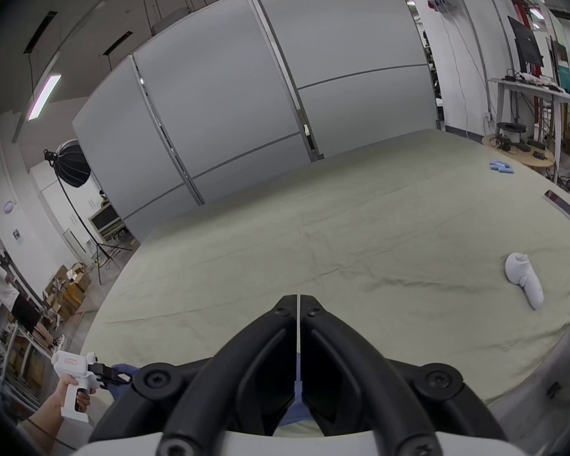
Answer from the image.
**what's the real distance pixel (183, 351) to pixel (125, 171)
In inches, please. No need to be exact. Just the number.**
68

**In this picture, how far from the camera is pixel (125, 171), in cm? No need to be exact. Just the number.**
138

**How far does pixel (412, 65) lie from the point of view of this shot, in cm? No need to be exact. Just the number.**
101

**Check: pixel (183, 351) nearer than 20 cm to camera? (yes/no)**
no

